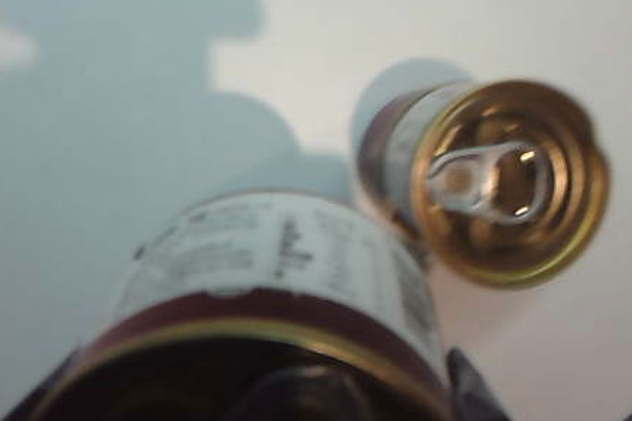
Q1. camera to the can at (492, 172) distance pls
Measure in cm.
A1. 17.0 cm

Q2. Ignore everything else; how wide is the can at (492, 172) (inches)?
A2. 2.0 in

